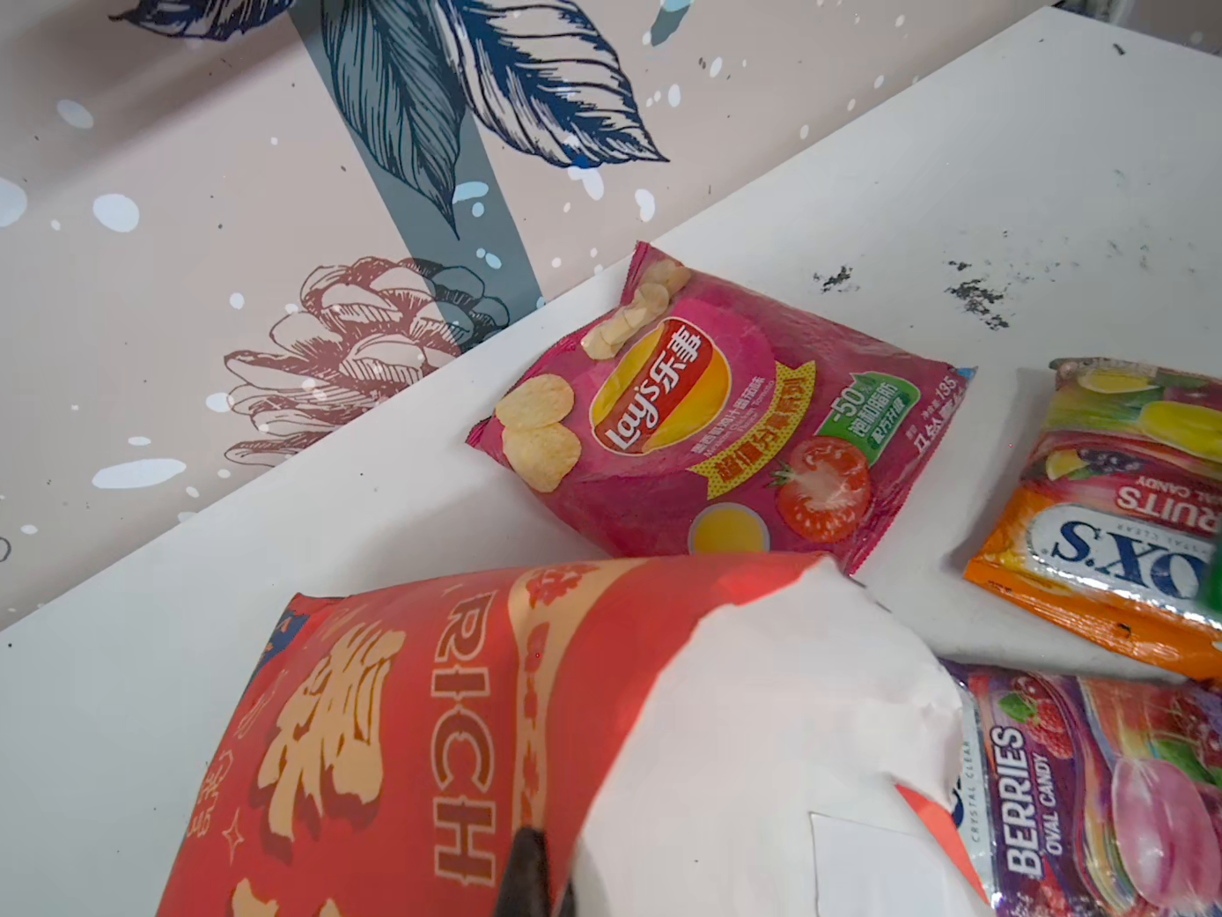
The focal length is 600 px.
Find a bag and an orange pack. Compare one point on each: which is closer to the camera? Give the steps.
Bag: pixel (715, 424), depth ≈ 34.3 cm
Orange pack: pixel (1102, 544), depth ≈ 28.6 cm
Comparison: 28.6 < 34.3
Closer to the camera: orange pack
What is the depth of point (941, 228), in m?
0.444
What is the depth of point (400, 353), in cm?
51.8
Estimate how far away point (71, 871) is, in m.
0.386
